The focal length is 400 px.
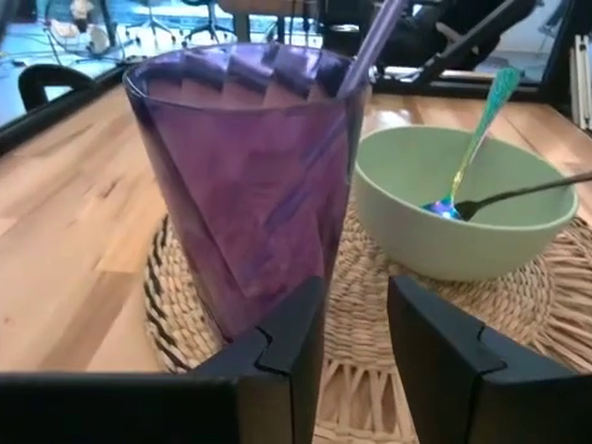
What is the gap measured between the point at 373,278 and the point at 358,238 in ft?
0.174

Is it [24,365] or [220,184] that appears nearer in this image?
[220,184]

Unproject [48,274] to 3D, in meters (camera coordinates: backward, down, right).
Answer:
(-0.309, 0.039, -0.184)

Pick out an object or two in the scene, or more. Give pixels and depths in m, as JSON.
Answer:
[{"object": "cup", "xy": [252, 185], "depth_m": 0.139}]

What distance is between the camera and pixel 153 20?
461.1 cm

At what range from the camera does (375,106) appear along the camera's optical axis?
63.9 centimetres

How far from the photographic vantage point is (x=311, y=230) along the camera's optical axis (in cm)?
15.8

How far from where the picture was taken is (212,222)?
0.152 metres

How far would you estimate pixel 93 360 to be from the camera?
0.806 feet

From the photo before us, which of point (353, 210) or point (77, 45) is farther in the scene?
point (77, 45)

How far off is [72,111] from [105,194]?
0.868ft

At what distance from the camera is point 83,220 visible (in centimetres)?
36.9

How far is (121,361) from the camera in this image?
0.244 m

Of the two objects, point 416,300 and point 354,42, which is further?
point 354,42

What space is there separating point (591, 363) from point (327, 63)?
9.43 inches

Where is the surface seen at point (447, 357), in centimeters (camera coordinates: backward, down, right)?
(-6.6, 2.3, 2.6)

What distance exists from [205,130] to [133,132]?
45.6 cm

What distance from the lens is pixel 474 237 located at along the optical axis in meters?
0.222
